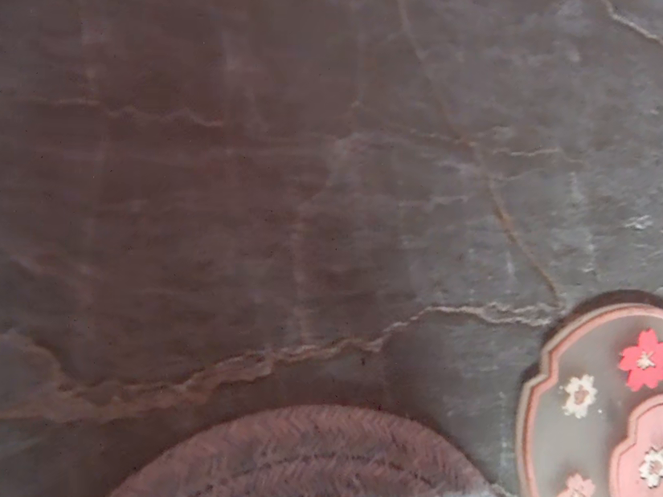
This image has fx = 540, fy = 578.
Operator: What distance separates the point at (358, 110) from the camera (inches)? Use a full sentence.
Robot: Seen from the camera, the point at (358, 110) lies at a depth of 4.5 in.
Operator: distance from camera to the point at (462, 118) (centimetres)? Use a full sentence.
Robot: Seen from the camera, the point at (462, 118) lies at a depth of 12.2 cm.
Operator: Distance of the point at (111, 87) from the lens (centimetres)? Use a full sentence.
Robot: The distance from the camera to the point at (111, 87) is 10.3 cm.
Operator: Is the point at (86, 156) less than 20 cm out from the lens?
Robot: Yes
